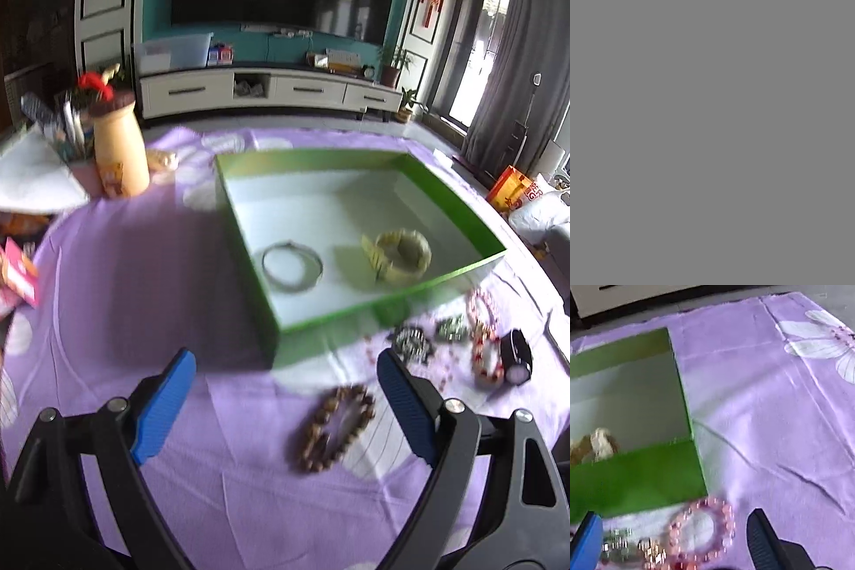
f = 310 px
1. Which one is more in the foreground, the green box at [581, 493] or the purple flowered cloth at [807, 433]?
green box
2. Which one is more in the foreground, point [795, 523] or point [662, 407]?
point [795, 523]
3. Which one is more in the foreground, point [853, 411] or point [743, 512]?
point [743, 512]
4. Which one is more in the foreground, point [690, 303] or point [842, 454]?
point [842, 454]
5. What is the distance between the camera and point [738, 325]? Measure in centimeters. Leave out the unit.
50.4
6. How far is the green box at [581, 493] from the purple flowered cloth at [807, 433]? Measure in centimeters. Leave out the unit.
21.7
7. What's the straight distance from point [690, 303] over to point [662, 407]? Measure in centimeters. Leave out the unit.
164.4
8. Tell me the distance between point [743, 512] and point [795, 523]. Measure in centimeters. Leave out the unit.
4.4
